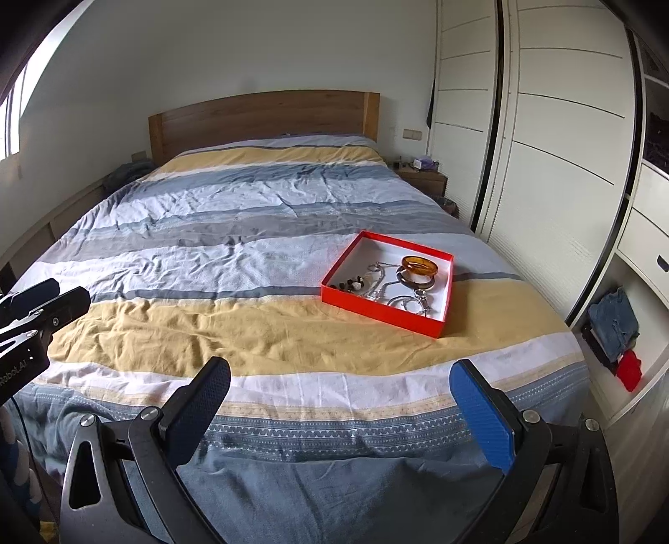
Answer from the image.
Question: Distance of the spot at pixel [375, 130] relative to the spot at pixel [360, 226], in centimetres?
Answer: 151.9 cm

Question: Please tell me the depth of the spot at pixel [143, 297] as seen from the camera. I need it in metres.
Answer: 0.401 m

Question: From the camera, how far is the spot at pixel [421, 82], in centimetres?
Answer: 156.2 cm

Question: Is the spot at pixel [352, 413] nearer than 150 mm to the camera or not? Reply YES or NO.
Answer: NO

